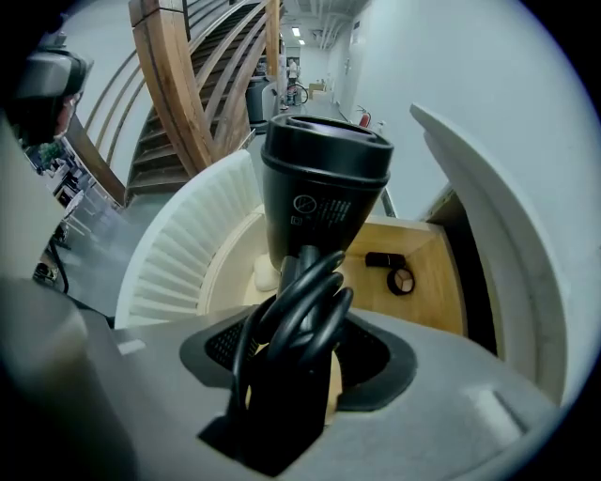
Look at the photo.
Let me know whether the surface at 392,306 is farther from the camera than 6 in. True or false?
True

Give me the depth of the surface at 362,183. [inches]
2.5 in

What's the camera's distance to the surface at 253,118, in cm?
143.0 cm

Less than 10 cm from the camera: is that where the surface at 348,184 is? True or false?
True

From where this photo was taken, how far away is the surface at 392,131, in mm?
876 mm

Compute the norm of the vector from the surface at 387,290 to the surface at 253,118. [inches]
83.0 in

